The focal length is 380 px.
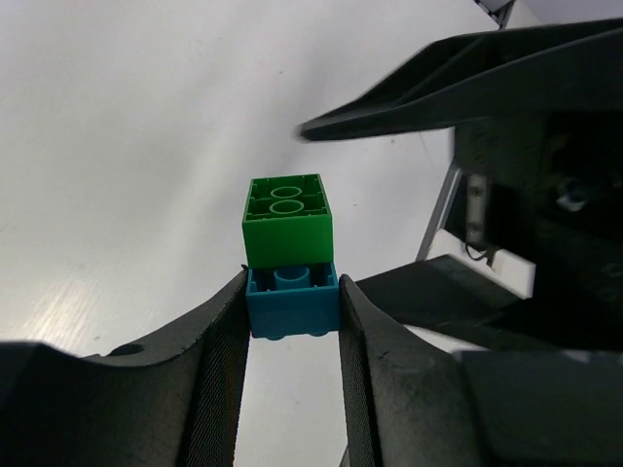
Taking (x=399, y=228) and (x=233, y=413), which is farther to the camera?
(x=399, y=228)

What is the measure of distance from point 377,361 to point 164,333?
0.162 feet

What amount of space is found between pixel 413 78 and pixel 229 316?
0.401 feet

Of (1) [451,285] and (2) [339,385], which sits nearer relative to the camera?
(1) [451,285]

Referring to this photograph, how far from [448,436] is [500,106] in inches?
4.33

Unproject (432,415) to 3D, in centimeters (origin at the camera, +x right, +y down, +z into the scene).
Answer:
(1.3, 2.0, 4.1)

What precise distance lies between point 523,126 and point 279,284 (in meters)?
0.110

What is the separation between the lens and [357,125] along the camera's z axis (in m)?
0.136

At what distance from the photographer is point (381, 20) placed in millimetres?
474

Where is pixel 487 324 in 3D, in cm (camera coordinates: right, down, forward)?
(7.2, 3.6, 15.4)

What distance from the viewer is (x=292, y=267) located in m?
0.139

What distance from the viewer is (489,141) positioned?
0.532 ft

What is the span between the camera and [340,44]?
447 mm

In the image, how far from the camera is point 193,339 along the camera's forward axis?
3.27 inches

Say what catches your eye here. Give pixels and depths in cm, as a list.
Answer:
- teal brick (292,304): 12.8 cm
- green brick (287,219): 13.1 cm

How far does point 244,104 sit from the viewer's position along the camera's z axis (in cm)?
39.6

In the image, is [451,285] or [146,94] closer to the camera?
[451,285]

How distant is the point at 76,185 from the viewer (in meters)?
0.330
